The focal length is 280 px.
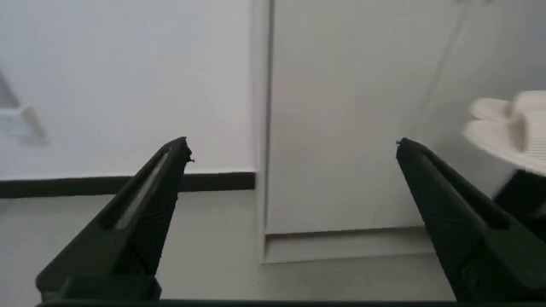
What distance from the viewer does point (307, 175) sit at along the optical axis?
1.653 ft

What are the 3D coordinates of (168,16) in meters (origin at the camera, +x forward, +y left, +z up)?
(0.572, 0.211, 0.291)

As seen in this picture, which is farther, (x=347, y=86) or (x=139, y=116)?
(x=139, y=116)

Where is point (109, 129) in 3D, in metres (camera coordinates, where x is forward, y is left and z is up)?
(0.713, 0.416, 0.070)

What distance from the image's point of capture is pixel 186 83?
25.96 inches

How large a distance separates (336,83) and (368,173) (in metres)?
0.208

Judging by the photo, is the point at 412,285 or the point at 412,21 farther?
the point at 412,285

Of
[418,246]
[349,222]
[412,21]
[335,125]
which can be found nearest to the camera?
[412,21]

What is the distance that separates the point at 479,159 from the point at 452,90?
18.1 centimetres

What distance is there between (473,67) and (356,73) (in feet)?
0.590

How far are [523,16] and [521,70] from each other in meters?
0.085

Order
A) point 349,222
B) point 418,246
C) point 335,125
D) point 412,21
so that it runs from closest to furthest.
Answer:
1. point 412,21
2. point 335,125
3. point 349,222
4. point 418,246

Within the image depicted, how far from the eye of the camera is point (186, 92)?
67.2 cm

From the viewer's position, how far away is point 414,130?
0.466 meters

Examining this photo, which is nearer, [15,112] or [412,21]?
[412,21]

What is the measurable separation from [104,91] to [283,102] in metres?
0.489

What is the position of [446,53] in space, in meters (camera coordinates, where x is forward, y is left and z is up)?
(0.385, -0.251, 0.146)

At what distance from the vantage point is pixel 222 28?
594 millimetres

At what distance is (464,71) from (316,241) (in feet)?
1.685

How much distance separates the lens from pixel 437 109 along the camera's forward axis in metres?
0.442

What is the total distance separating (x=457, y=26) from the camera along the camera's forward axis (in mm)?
363

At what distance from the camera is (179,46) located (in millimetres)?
609

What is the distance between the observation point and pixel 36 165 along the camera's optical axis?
2.485 ft
